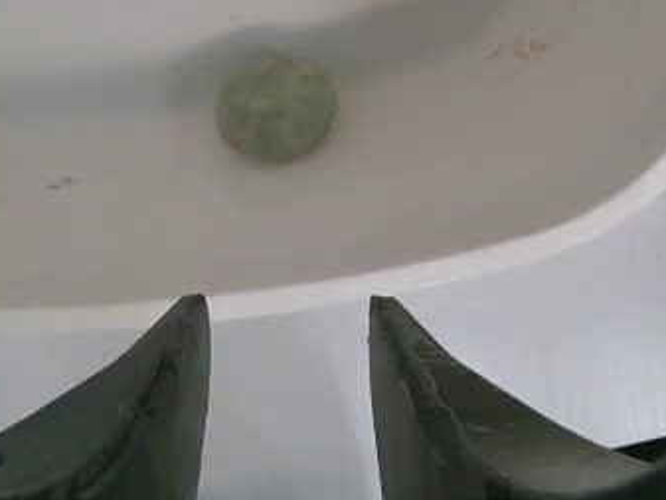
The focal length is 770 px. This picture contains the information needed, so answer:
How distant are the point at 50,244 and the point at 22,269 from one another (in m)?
0.014

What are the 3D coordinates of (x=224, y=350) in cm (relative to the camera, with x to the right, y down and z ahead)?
(-4.1, 3.8, 29.1)

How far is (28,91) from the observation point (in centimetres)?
23.4

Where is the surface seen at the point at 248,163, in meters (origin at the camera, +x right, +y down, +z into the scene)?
(-0.026, -0.027, 0.236)

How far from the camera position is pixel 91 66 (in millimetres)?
233

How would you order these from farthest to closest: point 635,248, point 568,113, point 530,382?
point 530,382
point 635,248
point 568,113

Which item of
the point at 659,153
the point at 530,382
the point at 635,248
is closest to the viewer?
the point at 659,153

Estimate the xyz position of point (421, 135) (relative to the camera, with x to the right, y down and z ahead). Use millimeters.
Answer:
(27, -36, 239)

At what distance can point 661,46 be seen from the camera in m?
0.186

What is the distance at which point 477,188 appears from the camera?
20.6 cm

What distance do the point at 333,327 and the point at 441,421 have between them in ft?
0.665

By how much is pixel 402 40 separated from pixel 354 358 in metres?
0.123

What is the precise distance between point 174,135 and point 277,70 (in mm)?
43

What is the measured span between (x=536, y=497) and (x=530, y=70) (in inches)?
7.91

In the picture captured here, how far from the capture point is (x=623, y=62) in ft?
0.653

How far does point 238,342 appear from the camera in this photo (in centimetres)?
28.9

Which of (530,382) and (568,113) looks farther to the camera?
(530,382)

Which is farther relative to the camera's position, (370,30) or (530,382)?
(530,382)

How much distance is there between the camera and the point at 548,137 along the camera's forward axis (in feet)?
0.683

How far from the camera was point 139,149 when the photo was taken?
24.1 centimetres

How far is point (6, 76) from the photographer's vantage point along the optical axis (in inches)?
9.13

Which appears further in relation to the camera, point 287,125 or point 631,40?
point 287,125

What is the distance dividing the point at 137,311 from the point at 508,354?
0.538 feet
